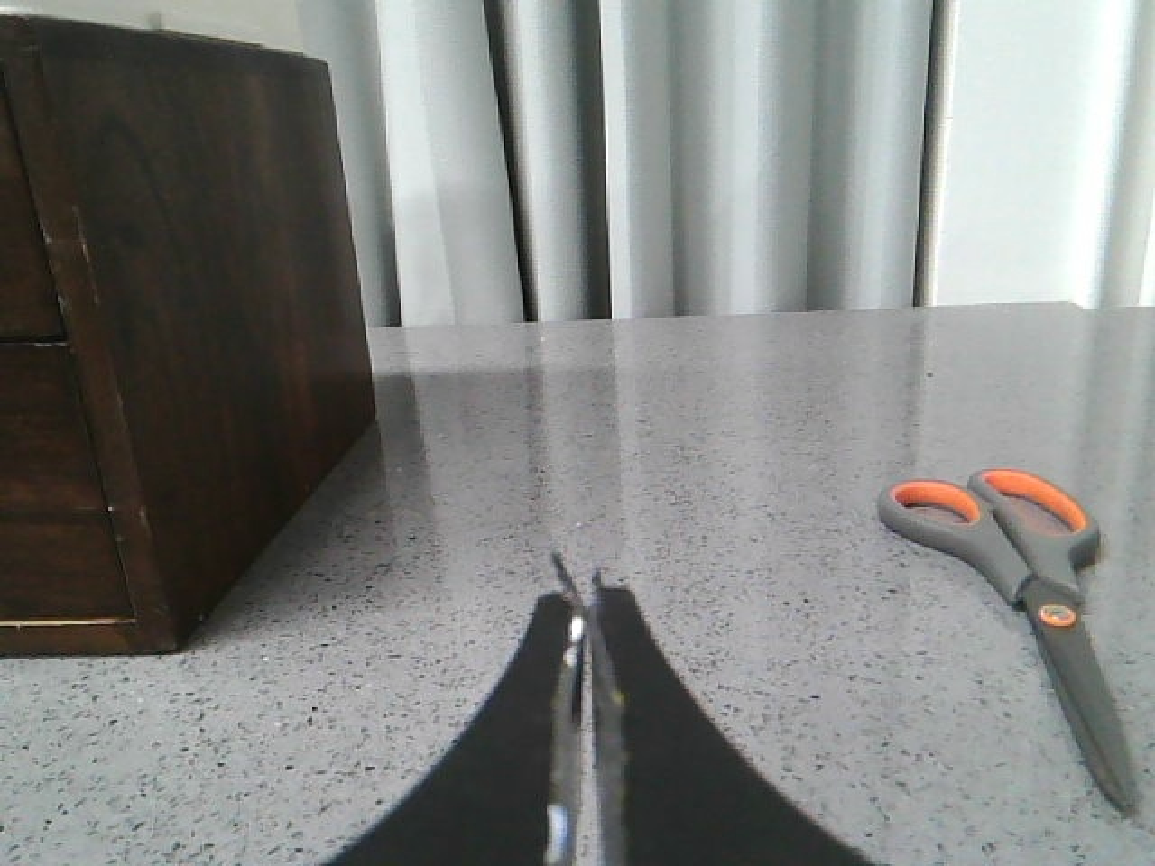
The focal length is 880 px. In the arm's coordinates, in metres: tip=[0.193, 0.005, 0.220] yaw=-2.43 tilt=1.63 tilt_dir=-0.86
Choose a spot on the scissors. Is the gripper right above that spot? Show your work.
Scissors: pixel (1020, 578)
Spot straight below the gripper: below the picture
Offset right in the picture ≈ 0.146 m
Offset up in the picture ≈ 0.178 m
Picture right, in the arm's axes = (cos(yaw), sin(yaw)) = (cos(-2.43), sin(-2.43)) = (-0.757, -0.653)
Picture up, in the arm's axes = (-sin(yaw), cos(yaw)) = (0.653, -0.757)
Move = offset right × picture right + offset up × picture up = 0.146 × (-0.757, -0.653) + 0.178 × (0.653, -0.757) = (0.006, -0.230) m
Target = tip + move = (0.193, 0.005) + (0.006, -0.230) = (0.199, -0.225) m
Distance to move = √(0.006² + (-0.230)²) = 0.230 m
Lined up (within 0.02 m)? 0.230 ≥ 0.02, so no
